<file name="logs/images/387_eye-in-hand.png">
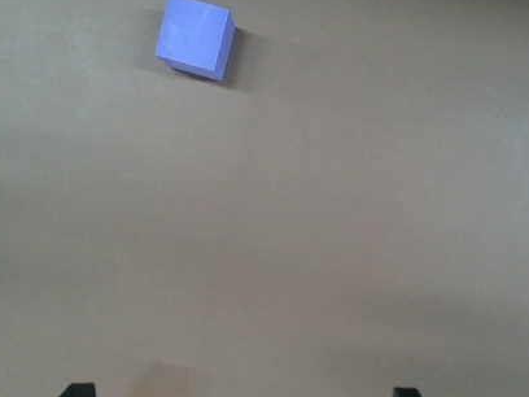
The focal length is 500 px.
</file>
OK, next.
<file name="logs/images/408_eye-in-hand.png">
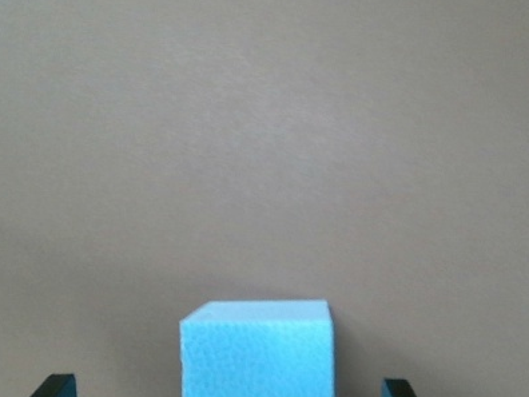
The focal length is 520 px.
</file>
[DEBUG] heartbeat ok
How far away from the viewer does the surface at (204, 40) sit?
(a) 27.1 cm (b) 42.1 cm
(a)
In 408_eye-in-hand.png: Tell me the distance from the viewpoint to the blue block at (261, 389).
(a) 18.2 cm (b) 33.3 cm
(a)
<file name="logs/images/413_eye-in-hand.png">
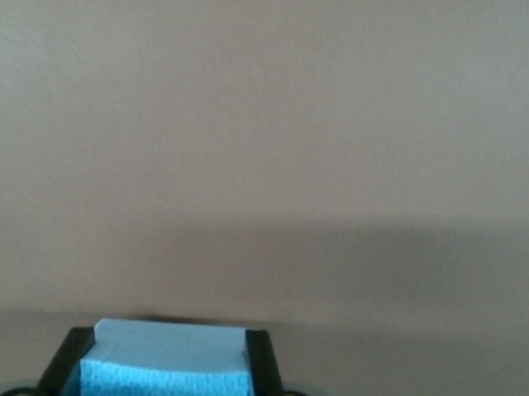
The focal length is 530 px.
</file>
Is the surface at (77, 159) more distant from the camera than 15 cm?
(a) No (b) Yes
(b)
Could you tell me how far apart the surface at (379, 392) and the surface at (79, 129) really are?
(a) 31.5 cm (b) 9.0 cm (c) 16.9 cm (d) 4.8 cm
(c)
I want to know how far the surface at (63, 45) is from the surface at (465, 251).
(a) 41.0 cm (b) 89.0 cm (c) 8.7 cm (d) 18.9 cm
(d)
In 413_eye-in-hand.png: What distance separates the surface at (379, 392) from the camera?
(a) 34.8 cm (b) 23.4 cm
(b)
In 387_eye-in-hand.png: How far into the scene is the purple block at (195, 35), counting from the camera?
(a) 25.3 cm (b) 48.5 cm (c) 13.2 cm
(b)
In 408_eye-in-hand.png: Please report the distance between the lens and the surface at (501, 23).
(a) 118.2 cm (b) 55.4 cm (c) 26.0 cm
(c)
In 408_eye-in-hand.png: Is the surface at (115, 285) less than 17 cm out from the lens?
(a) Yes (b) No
(b)
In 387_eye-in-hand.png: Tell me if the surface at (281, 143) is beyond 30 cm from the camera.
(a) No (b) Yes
(b)
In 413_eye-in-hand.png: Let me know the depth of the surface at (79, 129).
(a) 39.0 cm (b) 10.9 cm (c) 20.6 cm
(c)
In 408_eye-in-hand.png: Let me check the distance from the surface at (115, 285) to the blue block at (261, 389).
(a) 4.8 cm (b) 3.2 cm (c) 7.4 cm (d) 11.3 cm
(d)
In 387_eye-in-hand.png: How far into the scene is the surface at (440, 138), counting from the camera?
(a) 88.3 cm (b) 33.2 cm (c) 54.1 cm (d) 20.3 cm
(c)
